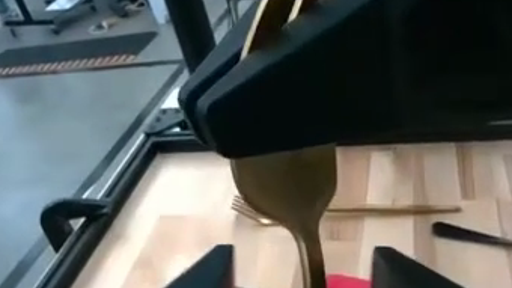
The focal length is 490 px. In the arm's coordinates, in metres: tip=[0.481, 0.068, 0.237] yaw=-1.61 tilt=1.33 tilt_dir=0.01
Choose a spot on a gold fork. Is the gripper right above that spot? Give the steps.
Gold fork: at (304, 192)
Spot straight below the gripper: (305, 266)
Gap right in the picture ≈ 0.003 m
Gap up in the picture ≈ 0.006 m
Picture right, in the arm's axes = (cos(yaw), sin(yaw)) = (cos(-1.61), sin(-1.61)) = (-0.039, -0.999)
Picture up, in the arm's axes = (-sin(yaw), cos(yaw)) = (0.999, -0.039)
Move = gap right * picture right + gap up * picture up = 0.003 * (-0.039, -0.999) + 0.006 * (0.999, -0.039) = (0.006, -0.003) m
Target = tip + move = (0.481, 0.068) + (0.006, -0.003) = (0.487, 0.065) m
Length of the move = sqrt(0.006^2 + (-0.003)^2) = 0.007 m
Lined up (within 0.02 m)? 0.007 < 0.02, so yes
